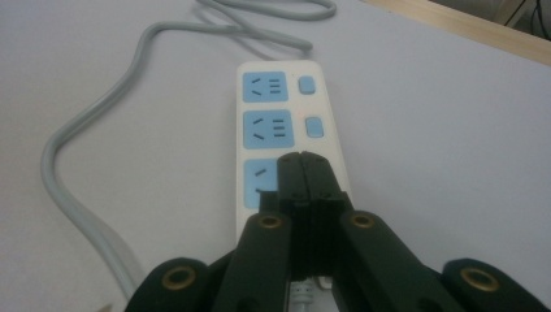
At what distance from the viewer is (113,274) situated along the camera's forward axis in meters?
0.172

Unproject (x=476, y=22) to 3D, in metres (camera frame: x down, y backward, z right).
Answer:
(-0.166, -0.350, 0.251)

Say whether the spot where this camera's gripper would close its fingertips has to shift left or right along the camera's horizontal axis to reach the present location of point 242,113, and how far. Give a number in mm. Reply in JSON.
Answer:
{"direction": "left", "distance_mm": 32}

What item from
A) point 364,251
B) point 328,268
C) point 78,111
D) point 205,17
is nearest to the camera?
point 364,251

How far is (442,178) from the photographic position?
0.703 ft

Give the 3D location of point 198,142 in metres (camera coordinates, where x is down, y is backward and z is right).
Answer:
(-0.011, -0.226, -0.061)

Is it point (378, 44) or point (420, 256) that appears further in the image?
point (378, 44)

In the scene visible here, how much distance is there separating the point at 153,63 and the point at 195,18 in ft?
0.266

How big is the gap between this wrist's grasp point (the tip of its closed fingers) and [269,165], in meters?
0.070

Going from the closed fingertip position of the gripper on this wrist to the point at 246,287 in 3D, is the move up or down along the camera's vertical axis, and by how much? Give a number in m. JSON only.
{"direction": "down", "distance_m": 0.018}

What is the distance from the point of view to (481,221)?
0.646 ft

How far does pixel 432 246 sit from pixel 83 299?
0.219 m

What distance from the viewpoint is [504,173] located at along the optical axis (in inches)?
8.59

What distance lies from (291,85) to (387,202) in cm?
11.4

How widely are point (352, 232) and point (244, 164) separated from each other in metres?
0.121

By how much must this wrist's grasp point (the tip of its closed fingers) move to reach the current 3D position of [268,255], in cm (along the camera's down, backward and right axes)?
(1.5, 5.2, -1.0)

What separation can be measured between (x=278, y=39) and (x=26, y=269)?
0.901ft

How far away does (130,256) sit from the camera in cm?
17.7

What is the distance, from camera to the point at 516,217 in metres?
0.199

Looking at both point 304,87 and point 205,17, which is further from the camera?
point 205,17

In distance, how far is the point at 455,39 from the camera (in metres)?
0.310

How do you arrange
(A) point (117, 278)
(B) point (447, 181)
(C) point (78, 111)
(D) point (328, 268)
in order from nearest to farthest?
(D) point (328, 268) → (A) point (117, 278) → (B) point (447, 181) → (C) point (78, 111)

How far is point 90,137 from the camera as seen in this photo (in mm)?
225

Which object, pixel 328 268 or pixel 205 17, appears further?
pixel 205 17

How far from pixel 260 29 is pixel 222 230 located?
0.703ft

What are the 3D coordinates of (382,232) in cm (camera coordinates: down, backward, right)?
(1.8, -6.7, 2.6)

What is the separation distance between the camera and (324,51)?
291 millimetres
